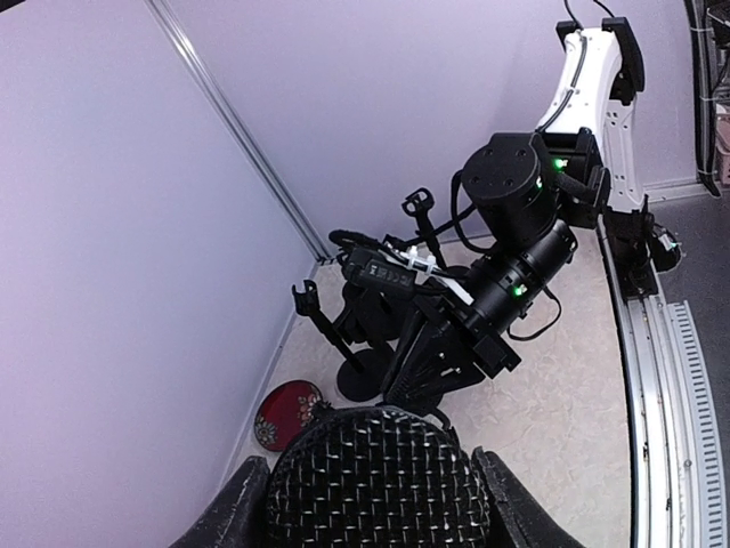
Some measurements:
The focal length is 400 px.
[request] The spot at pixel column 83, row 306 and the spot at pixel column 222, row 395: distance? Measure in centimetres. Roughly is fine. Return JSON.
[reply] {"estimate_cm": 35}
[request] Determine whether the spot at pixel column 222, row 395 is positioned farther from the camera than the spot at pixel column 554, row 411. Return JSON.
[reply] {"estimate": true}
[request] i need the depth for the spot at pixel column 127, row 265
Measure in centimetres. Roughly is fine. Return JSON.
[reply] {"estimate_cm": 63}
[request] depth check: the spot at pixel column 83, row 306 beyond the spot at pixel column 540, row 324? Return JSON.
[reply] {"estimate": false}
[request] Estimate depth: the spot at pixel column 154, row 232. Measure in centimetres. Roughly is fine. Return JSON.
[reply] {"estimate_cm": 69}
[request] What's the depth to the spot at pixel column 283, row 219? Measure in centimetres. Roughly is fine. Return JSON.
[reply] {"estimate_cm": 104}
